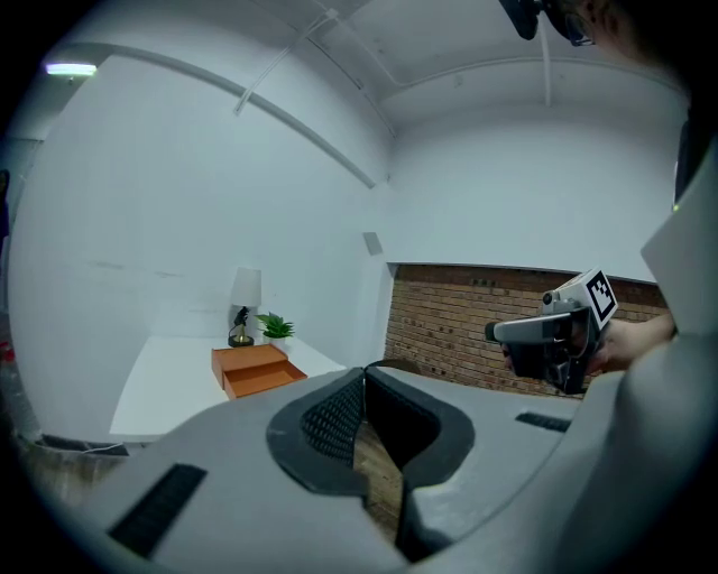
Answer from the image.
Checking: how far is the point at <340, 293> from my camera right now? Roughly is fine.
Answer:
Roughly 5ft.
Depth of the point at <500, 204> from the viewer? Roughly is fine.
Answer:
Roughly 3ft.
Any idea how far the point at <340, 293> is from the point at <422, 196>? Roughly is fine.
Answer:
Roughly 4ft.
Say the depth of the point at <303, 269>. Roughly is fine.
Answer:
Roughly 4ft.
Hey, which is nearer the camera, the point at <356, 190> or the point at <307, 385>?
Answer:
The point at <307, 385>.
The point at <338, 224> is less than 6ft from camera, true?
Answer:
Yep.
